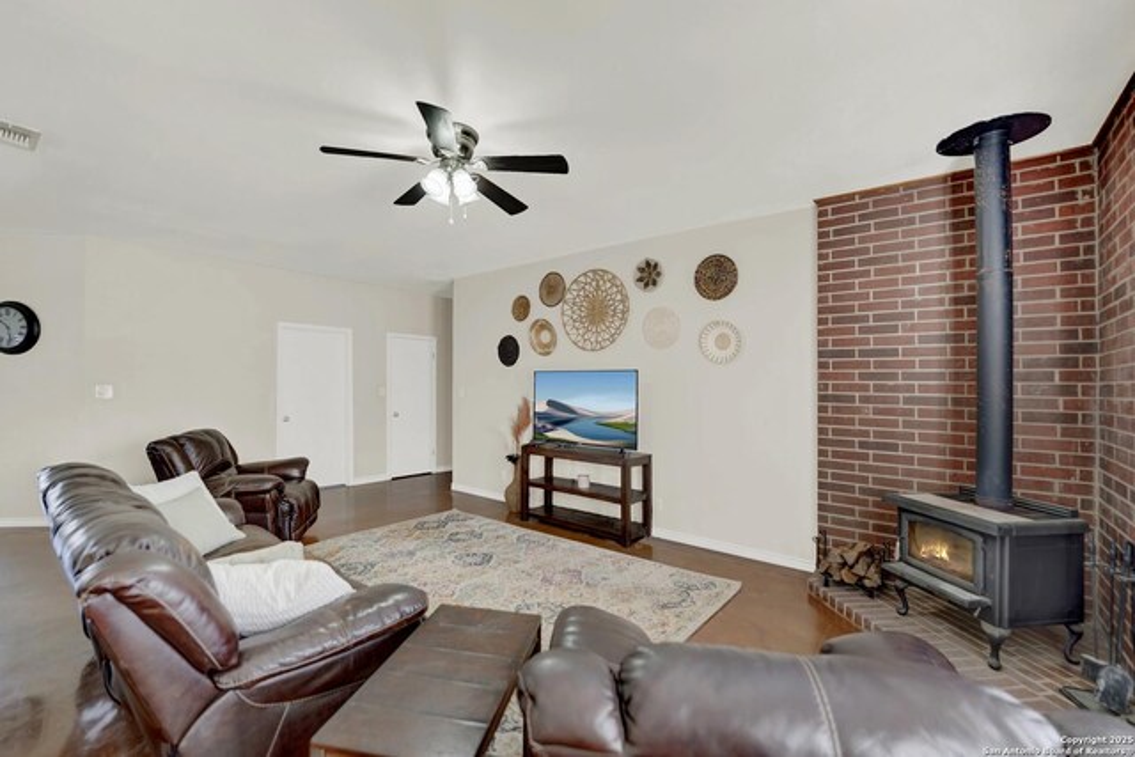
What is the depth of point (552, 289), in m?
4.832
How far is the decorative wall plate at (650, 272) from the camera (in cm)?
411.3
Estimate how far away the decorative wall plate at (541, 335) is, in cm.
493.2
